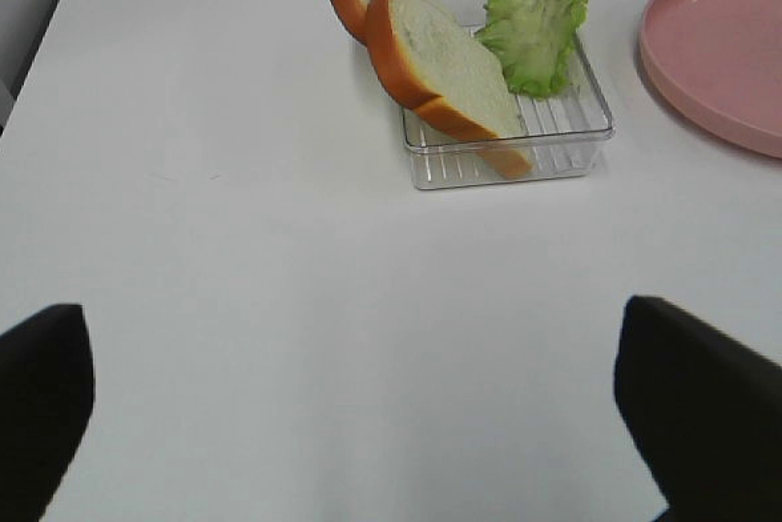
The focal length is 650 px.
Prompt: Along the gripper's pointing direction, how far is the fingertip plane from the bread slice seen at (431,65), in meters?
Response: 0.294 meters

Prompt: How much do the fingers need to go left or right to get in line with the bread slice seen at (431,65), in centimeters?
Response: right 5.2 centimeters

